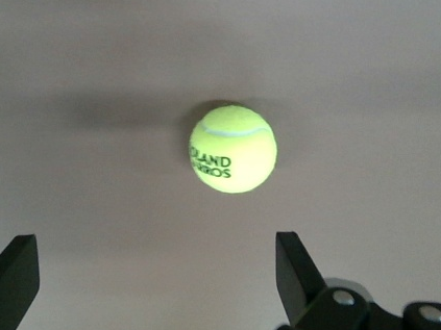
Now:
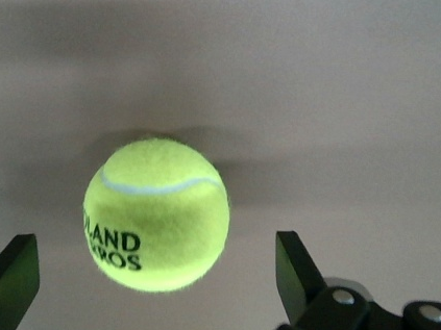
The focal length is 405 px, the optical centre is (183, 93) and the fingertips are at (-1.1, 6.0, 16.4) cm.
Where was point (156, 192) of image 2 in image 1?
[238, 135]
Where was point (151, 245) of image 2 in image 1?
[236, 163]
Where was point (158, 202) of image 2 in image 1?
[239, 141]
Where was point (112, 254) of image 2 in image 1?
[213, 169]
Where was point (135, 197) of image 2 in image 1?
[226, 137]
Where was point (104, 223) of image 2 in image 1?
[208, 152]
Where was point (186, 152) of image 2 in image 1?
[251, 113]
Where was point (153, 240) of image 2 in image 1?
[237, 161]
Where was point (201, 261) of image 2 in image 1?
[262, 174]
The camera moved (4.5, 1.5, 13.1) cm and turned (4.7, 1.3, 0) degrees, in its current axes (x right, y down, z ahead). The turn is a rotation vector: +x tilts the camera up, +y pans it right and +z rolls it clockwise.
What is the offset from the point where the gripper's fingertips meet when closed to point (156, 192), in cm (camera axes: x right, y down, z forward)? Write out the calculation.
In image 1: (238, 135)
Lens distortion: small
Corrected for the turn = (238, 135) rotated by (-4.7, -1.3, 0) degrees = (229, 169)
Parallax in x = 229 - 156 = 73 px
Pixels from centre = 229 - 183 = 46 px
Depth = (focal length * move right - pixels from centre * move ahead) / parallax = (405 * 4.5 - 46 * 13.1) / 73 = (1822.5 - 602.6) / 73 = 1219.9 / 73 = 16.7 cm
Right of the camera = (x - centre x) * depth / focal length = (156 - 183) * 16.7 / 405 = -1.1 cm
Down from the camera = (y - centre y) * depth / focal length = (192 - 93) * 16.7 / 405 = 4.1 cm
From the fingertips = (right, down, depth) - fingertips = (-1.1, 4.1, 16.7) - (-1.1, 6.0, 16.4) = (0.0, -1.9, 0.3) cm
If I closed now, would that point be between the fingertips? no
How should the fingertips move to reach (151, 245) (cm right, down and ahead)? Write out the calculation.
In image 1: (236, 163)
Lens distortion: small
Corrected for the turn = (236, 163) rotated by (-4.7, -1.3, 0) degrees = (228, 198)
Parallax in x = 228 - 151 = 77 px
Pixels from centre = 228 - 183 = 45 px
Depth = (focal length * move right - pixels from centre * move ahead) / parallax = (405 * 4.5 - 45 * 13.1) / 77 = (1822.5 - 589.5) / 77 = 1233 / 77 = 16.0 cm
Right of the camera = (x - centre x) * depth / focal length = (151 - 183) * 16.0 / 405 = -1.3 cm
Down from the camera = (y - centre y) * depth / focal length = (245 - 93) * 16.0 / 405 = 6.0 cm
From the fingertips = (right, down, depth) - fingertips = (-1.3, 6.0, 16.0) - (-1.1, 6.0, 16.4) = (-0.2, 0.0, -0.4) cm
If I closed now, would that point be between the fingertips? yes
